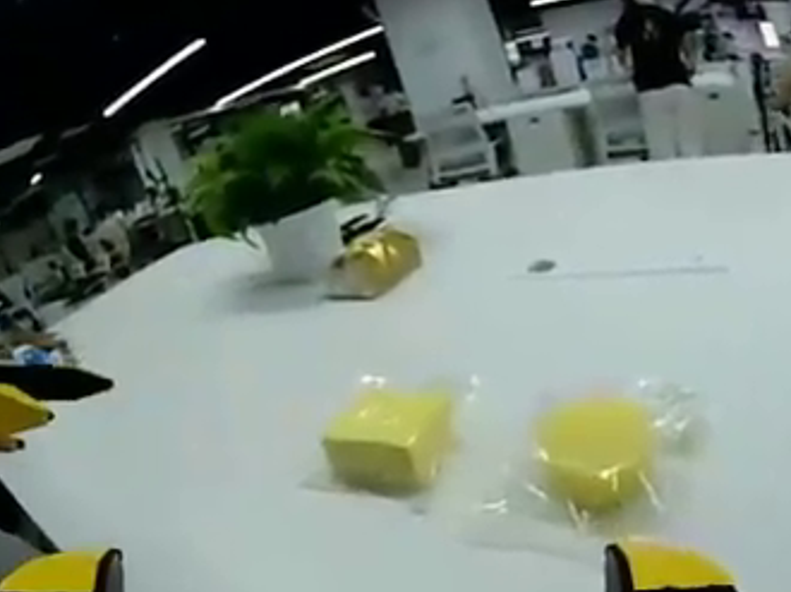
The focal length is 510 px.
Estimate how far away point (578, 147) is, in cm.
294.7
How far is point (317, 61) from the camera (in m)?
5.061
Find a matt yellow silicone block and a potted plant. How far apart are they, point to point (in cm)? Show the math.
Matt yellow silicone block: pixel (389, 442), depth ~ 35.5 cm
Potted plant: pixel (276, 178), depth ~ 77.5 cm
Difference across the image ~ 36.0 cm
Depth difference = 77.5 - 35.5 = 42.0 cm
Distance = sqrt(difference across the image**2 + depth difference**2) = sqrt(36.0**2 + 42.0**2) = 55.3 cm
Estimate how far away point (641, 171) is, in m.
0.924
